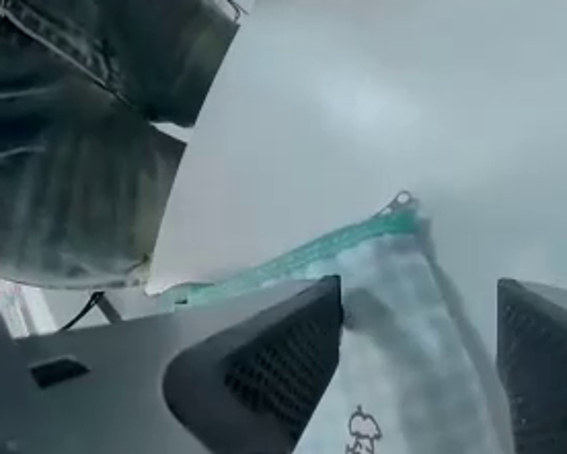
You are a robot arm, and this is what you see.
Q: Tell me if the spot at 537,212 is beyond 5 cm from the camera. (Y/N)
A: Y
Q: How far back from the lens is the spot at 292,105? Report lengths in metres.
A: 0.187 m
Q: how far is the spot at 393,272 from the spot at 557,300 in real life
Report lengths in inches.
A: 2.5 in
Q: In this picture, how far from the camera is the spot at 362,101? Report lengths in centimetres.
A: 15.5 cm
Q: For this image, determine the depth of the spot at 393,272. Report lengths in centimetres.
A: 12.2 cm
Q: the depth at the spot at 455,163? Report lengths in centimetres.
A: 12.1 cm
